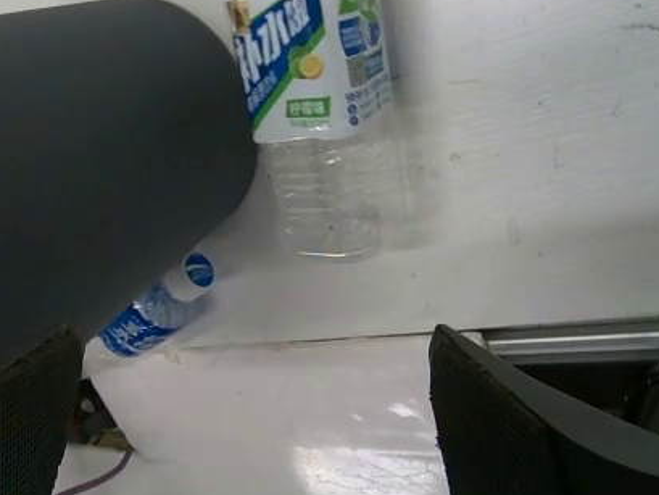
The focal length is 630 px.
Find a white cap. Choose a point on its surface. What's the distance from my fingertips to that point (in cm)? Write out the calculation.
Where the fingertips would meet: at (254, 339), depth ≈ 14.9 cm
White cap: at (192, 276), depth ≈ 43.0 cm
Ahead = object depth − fingertip depth = 43.0 − 14.9 = 28.1 cm
Right of the fingertips ≈ -5.4 cm
Down from the fingertips ≈ -1.2 cm
Total distance = √(ahead² + right² + down²) = √(28.1² + (-5.4)² + (-1.2)²) = 28.6 cm
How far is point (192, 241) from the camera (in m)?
0.380
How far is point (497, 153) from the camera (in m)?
0.323
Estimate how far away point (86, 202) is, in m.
0.287
